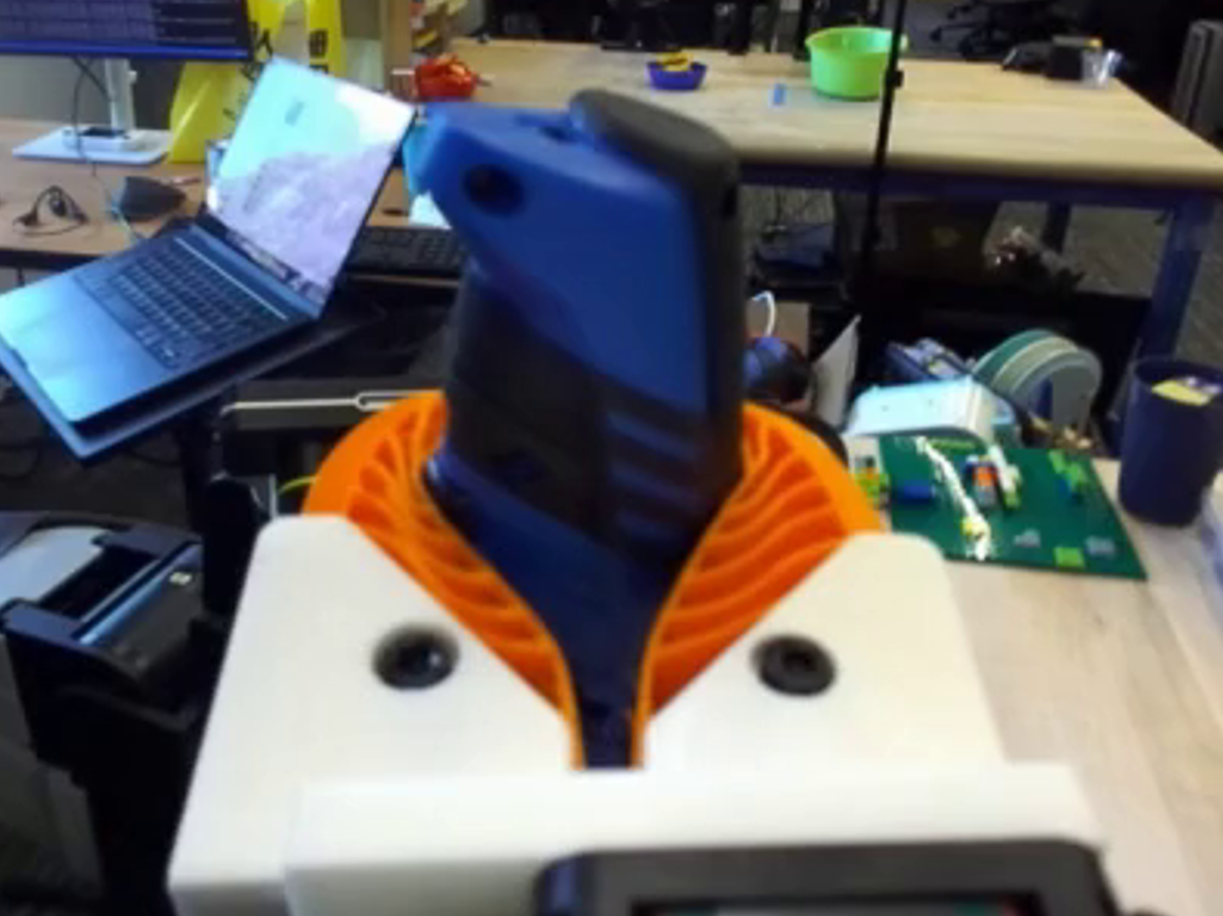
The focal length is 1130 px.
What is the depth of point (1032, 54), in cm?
273.1
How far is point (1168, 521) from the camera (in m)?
0.77
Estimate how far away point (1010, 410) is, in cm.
98.9
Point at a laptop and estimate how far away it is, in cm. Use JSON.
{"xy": [208, 289], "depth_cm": 112.7}
